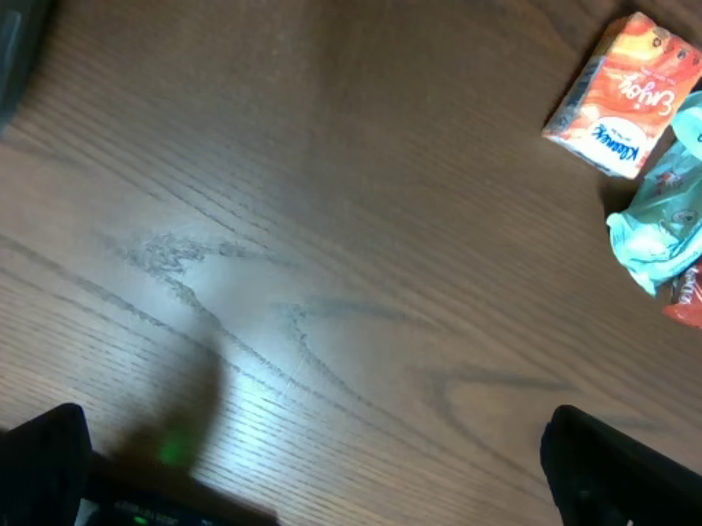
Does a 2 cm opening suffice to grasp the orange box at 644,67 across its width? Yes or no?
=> no
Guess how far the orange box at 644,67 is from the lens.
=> 25.2 cm
